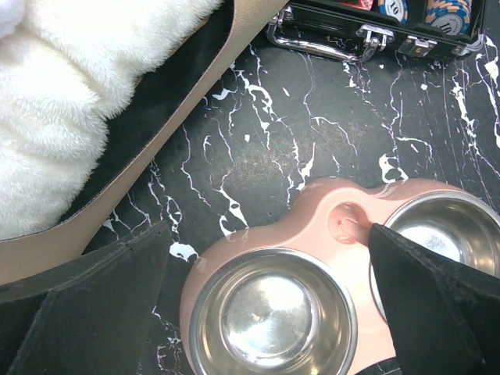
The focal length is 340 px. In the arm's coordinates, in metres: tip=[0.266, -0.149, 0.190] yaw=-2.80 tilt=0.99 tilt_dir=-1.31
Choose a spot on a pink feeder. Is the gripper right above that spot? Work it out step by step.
Pink feeder: pixel (323, 226)
Going straight down, the gripper lands at: (249, 229)
Offset right in the image ≈ 0.057 m
Offset up in the image ≈ 0.002 m
Image right, in the arm's axes = (cos(yaw), sin(yaw)) = (cos(-2.80), sin(-2.80)) = (-0.942, -0.335)
Image up, in the arm's axes = (-sin(yaw), cos(yaw)) = (0.335, -0.942)
Move = offset right × image right + offset up × image up = 0.057 × (-0.942, -0.335) + 0.002 × (0.335, -0.942) = (-0.053, -0.021) m
Target = tip + move = (0.266, -0.149) + (-0.053, -0.021) = (0.213, -0.170) m
Length of the move = √((-0.053)² + (-0.021)²) = 0.057 m
Lined up (within 0.02 m)? 0.057 ≥ 0.02, so no
